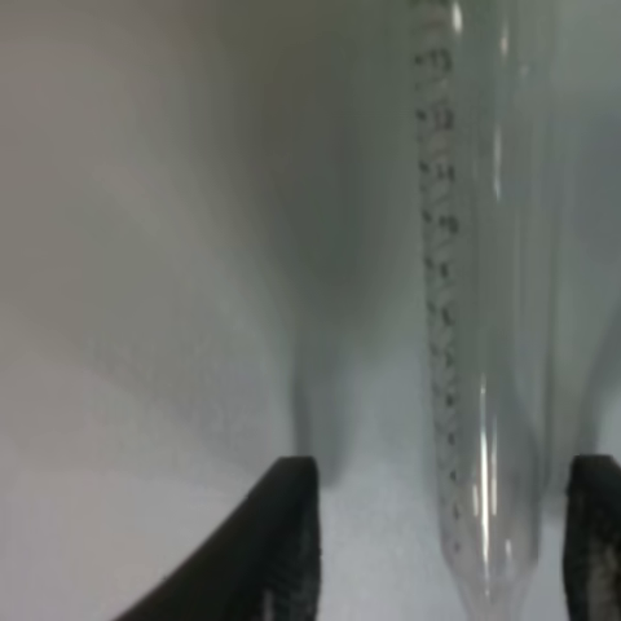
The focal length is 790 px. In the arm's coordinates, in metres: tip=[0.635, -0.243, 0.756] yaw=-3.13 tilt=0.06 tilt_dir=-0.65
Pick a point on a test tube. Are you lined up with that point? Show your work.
Test tube: pixel (481, 322)
Spot straight below the gripper: (433, 476)
Gap right in the picture ≈ 0.007 m
Gap up in the picture ≈ 0.028 m
Picture right, in the arm's axes = (cos(yaw), sin(yaw)) = (cos(-3.13), sin(-3.13)) = (-1.000, -0.012)
Picture up, in the arm's axes = (-sin(yaw), cos(yaw)) = (0.012, -1.000)
Move = gap right * picture right + gap up * picture up = 0.007 * (-1.000, -0.012) + 0.028 * (0.012, -1.000) = (-0.007, -0.028) m
Target = tip + move = (0.635, -0.243) + (-0.007, -0.028) = (0.628, -0.271) m
Length of the move = sqrt((-0.007)^2 + (-0.028)^2) = 0.029 m
Lined up (within 0.02 m)? 0.029 >= 0.02, so no
